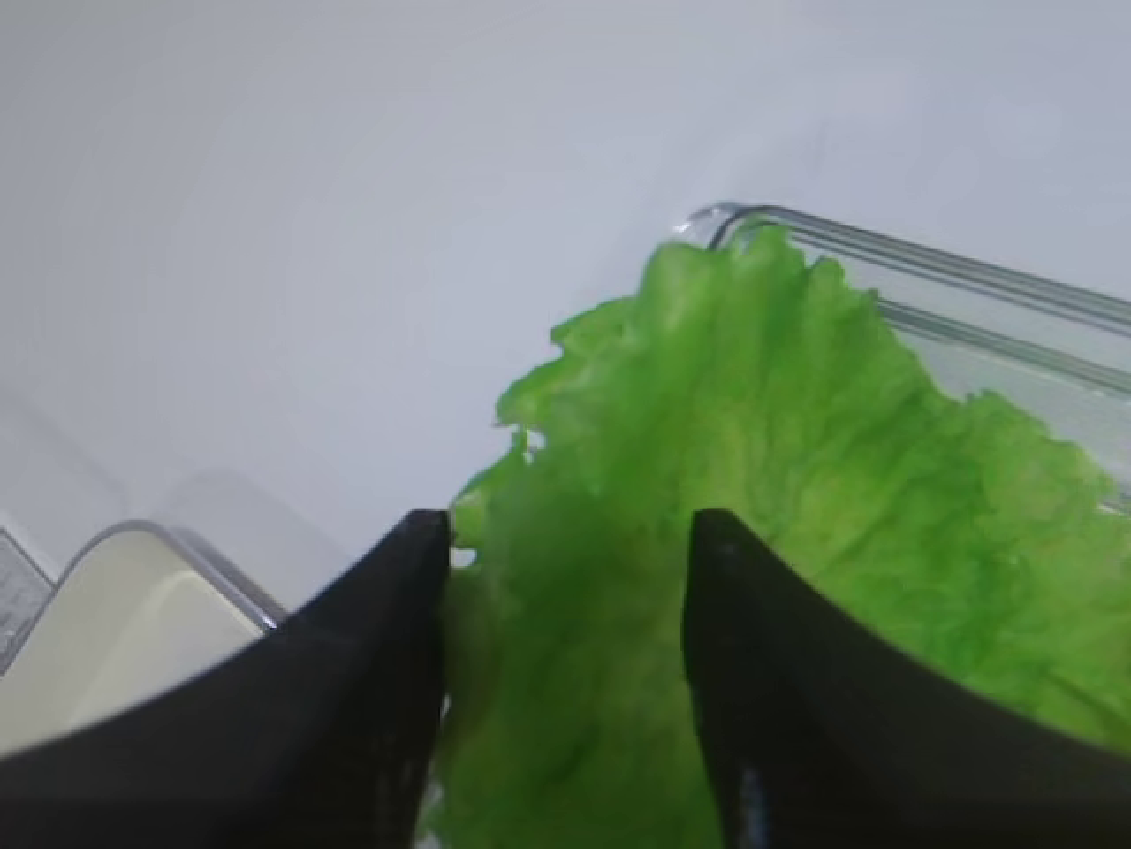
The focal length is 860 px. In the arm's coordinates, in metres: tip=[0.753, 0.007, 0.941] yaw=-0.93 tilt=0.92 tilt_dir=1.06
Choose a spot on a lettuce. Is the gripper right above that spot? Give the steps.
Lettuce: pixel (796, 494)
Going straight down, the gripper lands at: (567, 574)
Offset right in the picture ≈ 0.025 m
Offset up in the picture ≈ 0.020 m
Picture right, in the arm's axes = (cos(yaw), sin(yaw)) = (cos(-0.93), sin(-0.93)) = (0.598, -0.802)
Picture up, in the arm's axes = (-sin(yaw), cos(yaw)) = (0.802, 0.598)
Move = offset right × picture right + offset up × picture up = 0.025 × (0.598, -0.802) + 0.020 × (0.802, 0.598) = (0.031, -0.008) m
New position = tip + move = (0.753, 0.007) + (0.031, -0.008) = (0.784, -0.001) m
Distance to move = √(0.031² + (-0.008)²) = 0.032 m
Lined up (within 0.02 m)? 0.032 ≥ 0.02, so no
